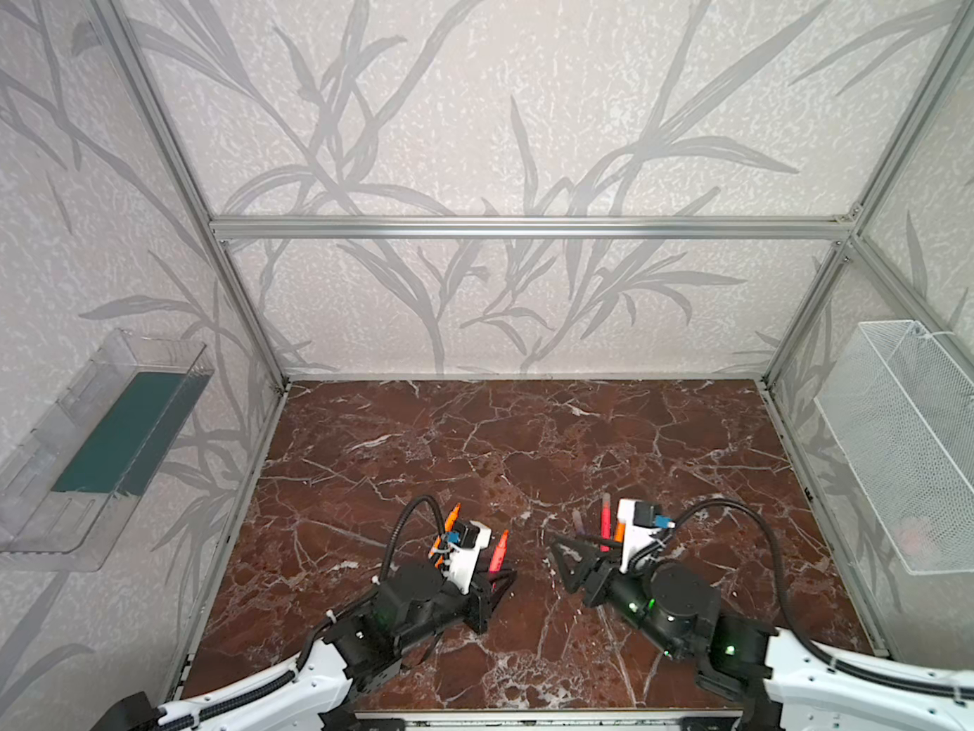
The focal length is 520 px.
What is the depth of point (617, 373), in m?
1.259
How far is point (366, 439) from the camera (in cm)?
112.7
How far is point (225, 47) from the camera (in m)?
0.765
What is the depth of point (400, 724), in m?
0.766
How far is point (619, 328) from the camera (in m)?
1.184
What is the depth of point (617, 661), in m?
0.834
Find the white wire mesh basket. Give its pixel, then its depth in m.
(947, 479), 0.642 m
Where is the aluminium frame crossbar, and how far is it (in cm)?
(458, 228), 97.5 cm
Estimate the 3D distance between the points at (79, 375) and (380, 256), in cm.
53.8
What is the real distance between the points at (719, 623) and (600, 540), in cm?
18.4
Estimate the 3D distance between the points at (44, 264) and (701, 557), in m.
1.080
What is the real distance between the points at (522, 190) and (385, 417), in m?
0.556
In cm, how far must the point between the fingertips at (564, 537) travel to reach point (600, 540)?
5.1
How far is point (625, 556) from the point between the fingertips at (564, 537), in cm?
10.8
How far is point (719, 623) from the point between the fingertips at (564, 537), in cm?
22.1
